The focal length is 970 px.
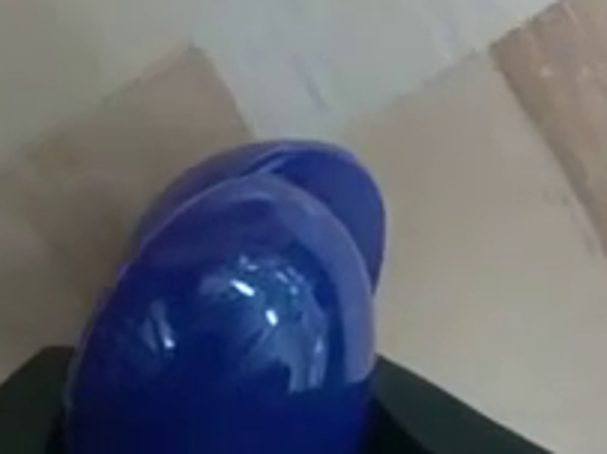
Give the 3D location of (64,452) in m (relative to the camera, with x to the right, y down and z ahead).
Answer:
(-0.021, 0.020, 0.084)

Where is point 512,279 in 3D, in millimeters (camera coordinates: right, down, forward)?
(26, 7, 131)

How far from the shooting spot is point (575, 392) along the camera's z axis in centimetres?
13.7

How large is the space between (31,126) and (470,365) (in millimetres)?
64

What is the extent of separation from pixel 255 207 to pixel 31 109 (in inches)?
1.49

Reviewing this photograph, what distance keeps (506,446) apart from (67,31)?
6.5cm

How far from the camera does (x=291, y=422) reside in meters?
0.082

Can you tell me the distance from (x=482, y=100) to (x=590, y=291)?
30mm

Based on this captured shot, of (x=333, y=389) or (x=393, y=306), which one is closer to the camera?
(x=333, y=389)

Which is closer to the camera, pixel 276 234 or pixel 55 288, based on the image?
pixel 276 234

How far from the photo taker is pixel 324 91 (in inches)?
4.73

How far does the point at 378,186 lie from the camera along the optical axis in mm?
124

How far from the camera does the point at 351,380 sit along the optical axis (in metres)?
0.087

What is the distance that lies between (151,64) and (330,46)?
0.022 m

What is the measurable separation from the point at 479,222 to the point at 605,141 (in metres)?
0.019

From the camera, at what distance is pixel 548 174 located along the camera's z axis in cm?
13.0

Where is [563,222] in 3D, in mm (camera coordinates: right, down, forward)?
(32, -1, 132)

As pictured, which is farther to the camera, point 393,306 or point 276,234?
point 393,306

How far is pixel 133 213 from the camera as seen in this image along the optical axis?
116 mm

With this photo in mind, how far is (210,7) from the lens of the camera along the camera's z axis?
0.114 m

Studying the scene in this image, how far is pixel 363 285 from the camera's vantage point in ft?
0.300
